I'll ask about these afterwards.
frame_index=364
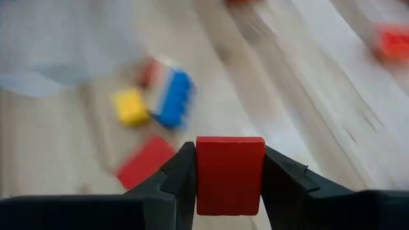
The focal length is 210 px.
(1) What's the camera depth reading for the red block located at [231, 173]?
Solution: 0.091 m or so.
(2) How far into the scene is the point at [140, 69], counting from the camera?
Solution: I'd say 0.287 m.
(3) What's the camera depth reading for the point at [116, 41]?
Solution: It's about 0.306 m away.
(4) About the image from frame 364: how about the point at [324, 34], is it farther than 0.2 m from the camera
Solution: yes
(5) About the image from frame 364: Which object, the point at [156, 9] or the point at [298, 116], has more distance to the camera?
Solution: The farther one is the point at [156, 9].
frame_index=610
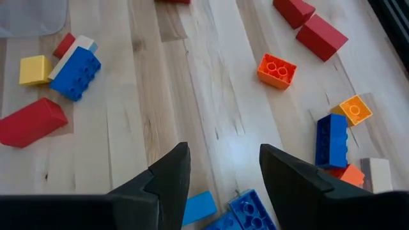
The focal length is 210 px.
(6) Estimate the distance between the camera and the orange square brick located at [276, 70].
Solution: About 0.285 m from the camera.
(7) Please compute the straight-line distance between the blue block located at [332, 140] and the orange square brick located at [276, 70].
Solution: Around 0.114 m.
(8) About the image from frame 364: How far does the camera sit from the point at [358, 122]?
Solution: Its depth is about 0.233 m.
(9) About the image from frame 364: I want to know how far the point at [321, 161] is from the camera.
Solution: I'd say 0.225 m.
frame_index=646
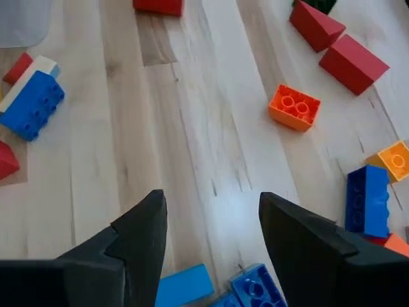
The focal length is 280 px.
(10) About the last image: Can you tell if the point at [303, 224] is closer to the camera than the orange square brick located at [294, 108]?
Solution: yes
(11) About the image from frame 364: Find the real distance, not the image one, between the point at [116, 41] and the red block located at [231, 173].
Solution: Estimated: 0.292 m.
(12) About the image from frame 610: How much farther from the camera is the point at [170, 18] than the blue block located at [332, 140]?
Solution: About 0.084 m further away.
